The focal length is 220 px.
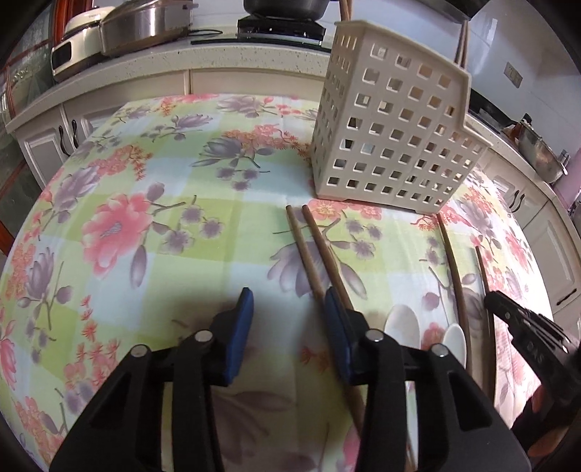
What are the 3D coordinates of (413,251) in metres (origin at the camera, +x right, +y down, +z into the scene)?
(0.110, 0.011, 0.176)

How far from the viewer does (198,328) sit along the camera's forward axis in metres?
0.116

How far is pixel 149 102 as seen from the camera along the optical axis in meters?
0.295

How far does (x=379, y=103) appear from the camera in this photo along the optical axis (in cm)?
11.6

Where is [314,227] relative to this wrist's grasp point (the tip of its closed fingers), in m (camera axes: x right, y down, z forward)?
(0.019, -0.044, 0.038)

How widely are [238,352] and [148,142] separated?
0.865ft

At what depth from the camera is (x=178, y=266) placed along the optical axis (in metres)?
0.137

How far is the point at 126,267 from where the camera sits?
0.420 feet

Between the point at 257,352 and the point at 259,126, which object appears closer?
the point at 257,352

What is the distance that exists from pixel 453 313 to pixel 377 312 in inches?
3.16

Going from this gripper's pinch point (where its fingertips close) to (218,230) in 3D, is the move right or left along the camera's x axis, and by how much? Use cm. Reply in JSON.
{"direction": "left", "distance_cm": 5.2}

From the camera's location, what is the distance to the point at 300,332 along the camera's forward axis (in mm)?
125

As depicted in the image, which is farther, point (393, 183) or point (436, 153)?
point (393, 183)

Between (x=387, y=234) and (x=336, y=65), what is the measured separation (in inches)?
5.79

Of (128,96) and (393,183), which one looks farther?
(128,96)

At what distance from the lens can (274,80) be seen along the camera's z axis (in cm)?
30.8

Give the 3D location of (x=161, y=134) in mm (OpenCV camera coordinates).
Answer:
(-163, -133, 230)

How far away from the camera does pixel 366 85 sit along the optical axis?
0.106 m

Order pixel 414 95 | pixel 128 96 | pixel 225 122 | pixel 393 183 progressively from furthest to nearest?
1. pixel 128 96
2. pixel 225 122
3. pixel 393 183
4. pixel 414 95

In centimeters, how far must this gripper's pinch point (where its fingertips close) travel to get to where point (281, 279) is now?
1.7

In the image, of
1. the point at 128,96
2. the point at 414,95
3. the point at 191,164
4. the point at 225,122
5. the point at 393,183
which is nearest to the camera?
the point at 414,95

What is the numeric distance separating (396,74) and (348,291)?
146mm

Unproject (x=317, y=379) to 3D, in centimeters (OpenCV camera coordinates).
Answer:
(1.6, 8.0, 10.9)

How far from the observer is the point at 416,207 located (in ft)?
0.644

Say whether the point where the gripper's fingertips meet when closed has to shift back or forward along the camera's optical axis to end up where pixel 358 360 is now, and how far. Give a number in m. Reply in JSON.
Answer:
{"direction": "back", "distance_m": 0.061}

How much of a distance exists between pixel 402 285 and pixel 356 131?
11.8 cm

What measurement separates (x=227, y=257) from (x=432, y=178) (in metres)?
0.181
